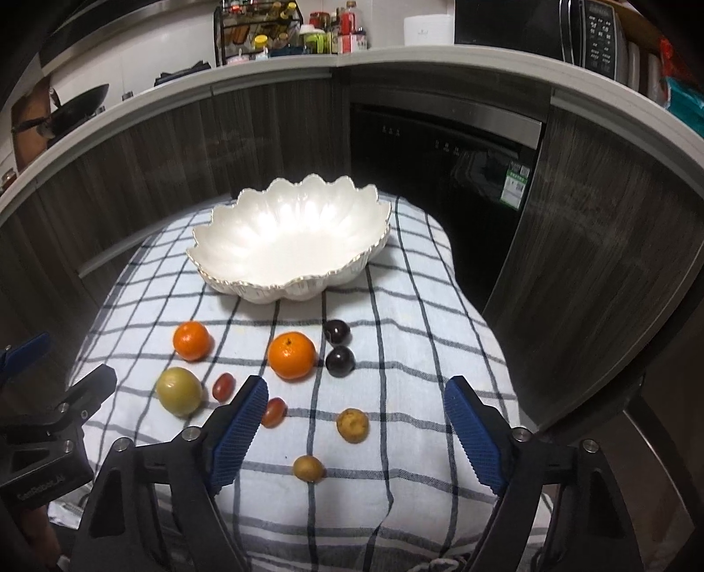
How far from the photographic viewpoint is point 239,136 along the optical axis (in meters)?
0.61

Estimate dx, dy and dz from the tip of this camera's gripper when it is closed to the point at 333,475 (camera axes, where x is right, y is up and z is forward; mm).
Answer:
(-19, -101, 56)

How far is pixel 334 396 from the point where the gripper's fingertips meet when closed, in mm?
121

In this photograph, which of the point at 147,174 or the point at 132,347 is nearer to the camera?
the point at 132,347

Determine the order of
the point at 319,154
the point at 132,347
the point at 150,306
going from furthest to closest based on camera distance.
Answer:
1. the point at 319,154
2. the point at 150,306
3. the point at 132,347

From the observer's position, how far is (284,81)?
0.56m

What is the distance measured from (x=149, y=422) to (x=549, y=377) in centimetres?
69.5

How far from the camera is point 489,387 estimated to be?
0.23m

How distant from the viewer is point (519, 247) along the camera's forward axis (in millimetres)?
444

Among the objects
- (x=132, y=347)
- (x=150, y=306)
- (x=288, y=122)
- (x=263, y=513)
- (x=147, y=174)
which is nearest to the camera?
(x=263, y=513)

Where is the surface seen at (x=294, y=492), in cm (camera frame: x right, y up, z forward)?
(-4.9, -15.0, 17.5)

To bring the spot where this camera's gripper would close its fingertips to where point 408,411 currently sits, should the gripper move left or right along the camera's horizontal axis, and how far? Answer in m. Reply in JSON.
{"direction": "right", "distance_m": 0.045}

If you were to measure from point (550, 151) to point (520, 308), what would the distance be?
32.2 centimetres

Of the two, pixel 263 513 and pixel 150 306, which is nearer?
pixel 263 513

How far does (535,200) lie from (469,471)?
0.43 m

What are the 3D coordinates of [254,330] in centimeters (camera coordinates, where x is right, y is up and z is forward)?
(-11.6, -3.1, 29.6)

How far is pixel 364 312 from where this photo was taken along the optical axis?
0.31 meters

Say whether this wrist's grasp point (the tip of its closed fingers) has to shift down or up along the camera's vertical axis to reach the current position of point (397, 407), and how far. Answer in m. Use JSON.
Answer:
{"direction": "down", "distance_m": 0.055}

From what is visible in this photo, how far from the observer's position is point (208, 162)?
604 mm

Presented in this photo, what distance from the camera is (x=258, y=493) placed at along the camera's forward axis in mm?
171

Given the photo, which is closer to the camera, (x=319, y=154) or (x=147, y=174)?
(x=147, y=174)

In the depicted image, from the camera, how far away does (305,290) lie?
27.3 centimetres

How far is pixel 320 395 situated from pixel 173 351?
191 millimetres

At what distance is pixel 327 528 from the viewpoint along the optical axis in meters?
0.15

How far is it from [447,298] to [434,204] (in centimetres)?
38.3

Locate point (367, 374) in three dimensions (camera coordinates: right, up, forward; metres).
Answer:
(0.011, -0.067, 0.253)

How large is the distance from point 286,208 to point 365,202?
0.14 m
